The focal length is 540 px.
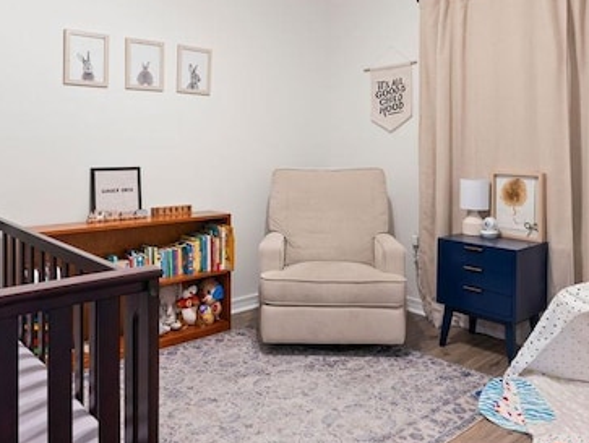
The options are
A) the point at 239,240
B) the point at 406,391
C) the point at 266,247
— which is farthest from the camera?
the point at 239,240

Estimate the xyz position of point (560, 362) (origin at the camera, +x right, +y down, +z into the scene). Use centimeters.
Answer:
(125, 65, 266)

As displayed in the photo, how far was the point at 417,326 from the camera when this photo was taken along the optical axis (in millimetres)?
3492

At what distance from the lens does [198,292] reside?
3.39 m

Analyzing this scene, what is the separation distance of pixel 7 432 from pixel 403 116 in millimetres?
3143

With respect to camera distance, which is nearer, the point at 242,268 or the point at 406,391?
the point at 406,391

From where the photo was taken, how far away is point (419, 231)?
141 inches

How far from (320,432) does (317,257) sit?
4.49ft

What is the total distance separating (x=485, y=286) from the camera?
2898 millimetres

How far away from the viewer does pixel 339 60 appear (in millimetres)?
4045

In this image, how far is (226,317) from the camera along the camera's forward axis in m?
3.41

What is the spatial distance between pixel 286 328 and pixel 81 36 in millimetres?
1953

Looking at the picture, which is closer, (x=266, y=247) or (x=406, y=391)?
(x=406, y=391)

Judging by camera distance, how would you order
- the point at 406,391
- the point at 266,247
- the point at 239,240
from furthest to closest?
the point at 239,240
the point at 266,247
the point at 406,391

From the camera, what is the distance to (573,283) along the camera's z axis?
2928mm

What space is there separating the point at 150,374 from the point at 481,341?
2.54 metres

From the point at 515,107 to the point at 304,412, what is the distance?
2024mm

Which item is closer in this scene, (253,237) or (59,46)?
(59,46)

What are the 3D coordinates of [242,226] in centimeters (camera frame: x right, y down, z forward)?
(-37, 2, 375)

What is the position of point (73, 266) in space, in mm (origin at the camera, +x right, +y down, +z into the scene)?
(-571, 114, 1390)

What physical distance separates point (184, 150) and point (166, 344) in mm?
1180

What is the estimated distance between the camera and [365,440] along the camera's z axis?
2.19 metres

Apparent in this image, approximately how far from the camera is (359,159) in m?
4.00
